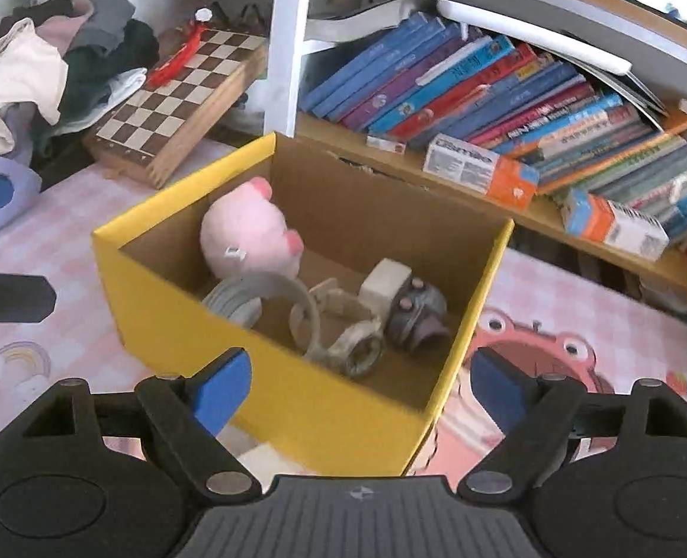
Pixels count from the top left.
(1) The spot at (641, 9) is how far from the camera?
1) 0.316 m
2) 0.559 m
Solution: 1
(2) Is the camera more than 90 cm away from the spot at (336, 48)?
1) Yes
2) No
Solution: 2
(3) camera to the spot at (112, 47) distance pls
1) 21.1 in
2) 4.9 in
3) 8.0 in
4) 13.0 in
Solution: 1
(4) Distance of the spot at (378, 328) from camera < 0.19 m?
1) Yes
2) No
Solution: 2
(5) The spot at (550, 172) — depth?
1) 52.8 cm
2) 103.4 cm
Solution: 1
